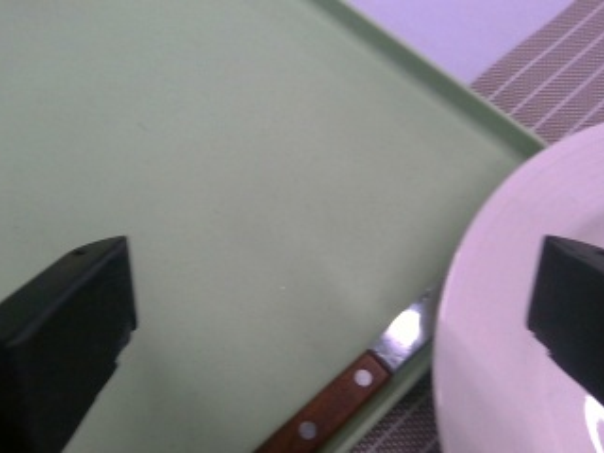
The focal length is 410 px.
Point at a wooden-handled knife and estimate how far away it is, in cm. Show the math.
Position in the image: (336, 401)
Opposite edges: (344, 371), (369, 397)
Span in the image = sqrt((369 - 344)^2 + (397 - 371)^2) = 36 px
Actual span: about 1.3 cm
Distance = focal length * actual span / span in the image = 410 * 1.3 / 36 = 14.8 cm
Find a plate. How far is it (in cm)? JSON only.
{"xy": [495, 284], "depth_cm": 14.6}
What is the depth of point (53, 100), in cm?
23.1
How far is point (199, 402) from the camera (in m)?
0.166
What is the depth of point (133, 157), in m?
0.212
